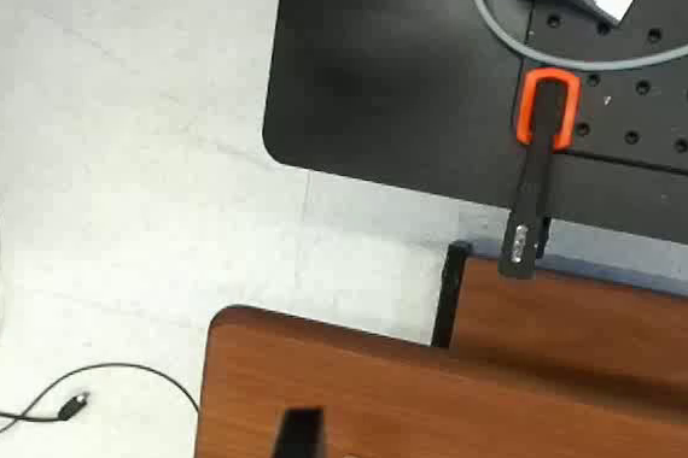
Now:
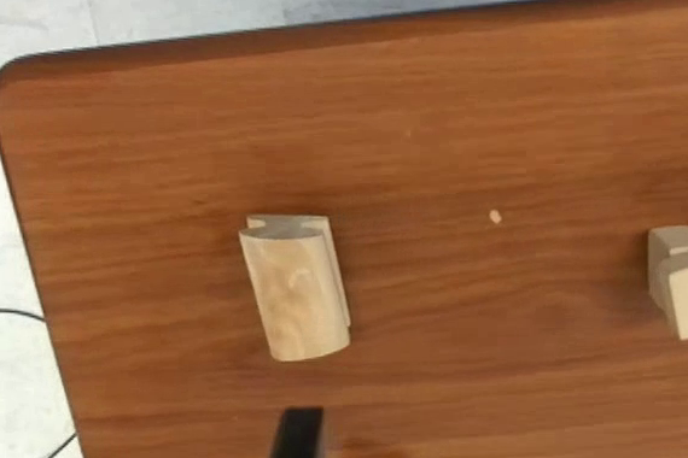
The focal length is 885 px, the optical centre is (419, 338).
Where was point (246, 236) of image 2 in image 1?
out of view
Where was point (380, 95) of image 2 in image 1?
[458, 411]
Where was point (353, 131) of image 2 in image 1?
[433, 427]
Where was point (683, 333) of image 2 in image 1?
out of view
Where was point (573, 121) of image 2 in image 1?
out of view
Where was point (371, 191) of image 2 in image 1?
out of view
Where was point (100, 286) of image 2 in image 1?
out of view
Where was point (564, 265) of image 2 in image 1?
out of view
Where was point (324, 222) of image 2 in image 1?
out of view
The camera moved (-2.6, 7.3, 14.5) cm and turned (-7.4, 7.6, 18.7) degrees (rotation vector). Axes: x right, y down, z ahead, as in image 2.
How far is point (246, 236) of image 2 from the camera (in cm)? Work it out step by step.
Same point in image 1: out of view, so can't triangulate
Depth ≈ 33.1 cm
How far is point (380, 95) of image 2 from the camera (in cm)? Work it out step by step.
Same point in image 1: (458, 411)
Lens distortion: small
Corrected for the turn = (458, 411) rotated by (7.4, -7.6, -18.7) degrees = (345, 301)
Shift in y = 301 − 95 = 206 px
Pixels from centre = 301 − 338 = -37 px
Depth = (focal length × move down − pixels from centre × move ahead) / shift = (885 × 7.3 − (-37) × 14.5) / 206 = (6460.5 − (-536.5)) / 206 = 6997 / 206 = 34.0 cm
